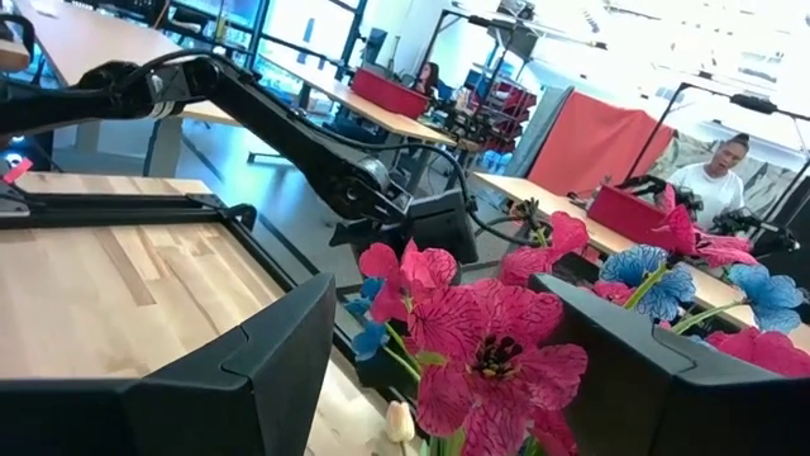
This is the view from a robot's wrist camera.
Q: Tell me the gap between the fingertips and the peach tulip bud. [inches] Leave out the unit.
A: 16.7
